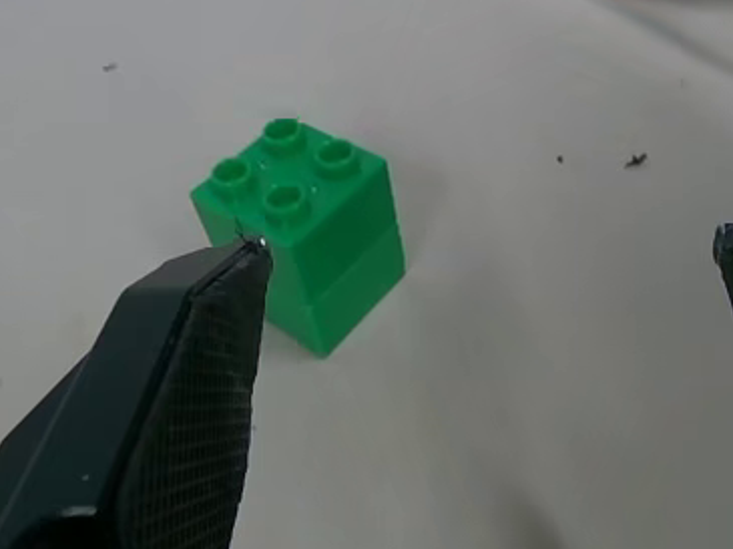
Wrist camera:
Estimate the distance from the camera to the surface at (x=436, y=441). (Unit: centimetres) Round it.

It's 17 cm away.

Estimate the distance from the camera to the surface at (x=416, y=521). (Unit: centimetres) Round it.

It's 15 cm away.

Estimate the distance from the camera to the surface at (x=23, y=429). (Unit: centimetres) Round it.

It's 7 cm away.

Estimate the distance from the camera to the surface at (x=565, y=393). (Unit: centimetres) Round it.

It's 17 cm away.

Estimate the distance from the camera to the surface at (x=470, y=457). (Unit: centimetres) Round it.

It's 16 cm away.

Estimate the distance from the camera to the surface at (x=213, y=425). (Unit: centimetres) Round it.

It's 8 cm away.

